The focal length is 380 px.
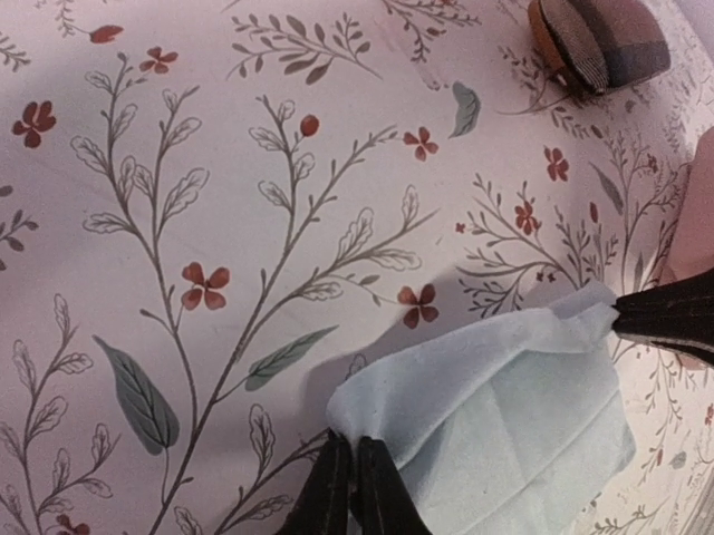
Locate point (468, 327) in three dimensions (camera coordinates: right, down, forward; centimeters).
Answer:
(3.5, 2.0, 11.2)

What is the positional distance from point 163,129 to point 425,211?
0.09 metres

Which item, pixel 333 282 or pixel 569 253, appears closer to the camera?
pixel 333 282

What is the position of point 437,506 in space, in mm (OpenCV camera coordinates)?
(28, 82, 108)

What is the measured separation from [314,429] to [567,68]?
0.18 m

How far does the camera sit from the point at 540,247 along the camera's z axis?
13.4cm

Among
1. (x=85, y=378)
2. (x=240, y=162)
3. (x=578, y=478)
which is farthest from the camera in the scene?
(x=578, y=478)

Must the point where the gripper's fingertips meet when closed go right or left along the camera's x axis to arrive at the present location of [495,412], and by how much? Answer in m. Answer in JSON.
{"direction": "right", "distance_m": 0.048}

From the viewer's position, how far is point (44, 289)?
0.08 metres

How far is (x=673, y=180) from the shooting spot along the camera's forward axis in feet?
0.62

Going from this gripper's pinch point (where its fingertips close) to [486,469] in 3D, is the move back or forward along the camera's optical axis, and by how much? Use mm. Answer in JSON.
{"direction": "forward", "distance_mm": 22}

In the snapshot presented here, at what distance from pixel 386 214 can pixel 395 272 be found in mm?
18

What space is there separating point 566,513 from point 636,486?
61 millimetres

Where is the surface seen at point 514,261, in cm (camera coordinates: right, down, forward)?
(5.8, 0.0, 12.9)

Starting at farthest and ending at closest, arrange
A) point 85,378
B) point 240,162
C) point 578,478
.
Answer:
1. point 578,478
2. point 240,162
3. point 85,378

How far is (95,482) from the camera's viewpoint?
3.01 inches

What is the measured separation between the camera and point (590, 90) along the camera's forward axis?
0.14m

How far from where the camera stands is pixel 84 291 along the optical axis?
0.279 feet

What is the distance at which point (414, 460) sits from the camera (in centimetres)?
10.6

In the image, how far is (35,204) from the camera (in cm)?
8.3

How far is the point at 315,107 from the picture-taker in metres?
0.11

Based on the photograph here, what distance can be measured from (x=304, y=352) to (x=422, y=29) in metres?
0.13

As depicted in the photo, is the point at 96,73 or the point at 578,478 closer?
the point at 96,73

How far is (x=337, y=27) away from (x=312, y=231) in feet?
0.26

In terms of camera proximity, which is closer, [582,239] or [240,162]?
[240,162]

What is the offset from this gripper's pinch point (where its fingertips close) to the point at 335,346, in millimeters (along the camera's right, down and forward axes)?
(-5, -28, 11)

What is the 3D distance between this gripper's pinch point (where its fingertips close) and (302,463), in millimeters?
15
